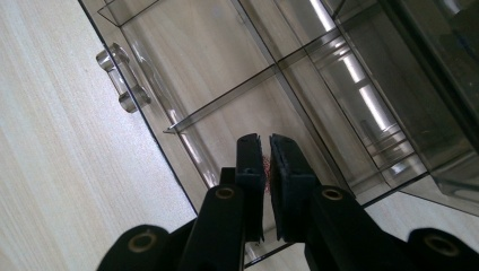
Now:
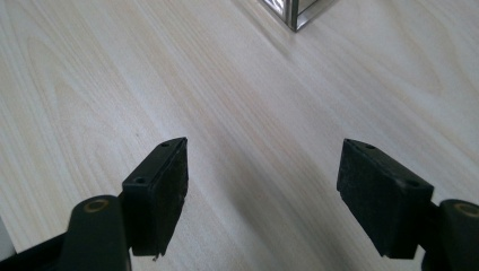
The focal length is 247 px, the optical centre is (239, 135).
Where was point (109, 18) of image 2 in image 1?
[53, 185]
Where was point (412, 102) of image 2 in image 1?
out of view
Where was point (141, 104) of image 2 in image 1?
out of view
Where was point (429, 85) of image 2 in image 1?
out of view
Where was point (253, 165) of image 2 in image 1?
out of view
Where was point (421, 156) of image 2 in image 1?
out of view
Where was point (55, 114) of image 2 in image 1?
out of view
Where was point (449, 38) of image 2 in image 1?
out of view
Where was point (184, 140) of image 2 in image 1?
on the gripper
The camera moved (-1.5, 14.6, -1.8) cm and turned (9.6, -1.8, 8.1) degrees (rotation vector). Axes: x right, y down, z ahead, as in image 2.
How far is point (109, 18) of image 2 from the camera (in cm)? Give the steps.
Match in image 1: (53, 185)
Lens distortion: small
Corrected for the turn = (53, 185) rotated by (-9.6, 1.8, -8.1) degrees = (67, 255)
Disparity in y = 255 - 18 = 237 px
Pixels from centre = 255 - 135 = 120 px
Depth = (focal length * move down - pixels from centre * move ahead) / disparity = (247 * 14.6 - 120 * (-1.8)) / 237 = (3606.2 - (-216)) / 237 = 3822.2 / 237 = 16.1 cm
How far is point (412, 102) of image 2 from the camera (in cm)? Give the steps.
Match in image 1: out of view, so can't triangulate
Estimated depth ~ 12.9 cm
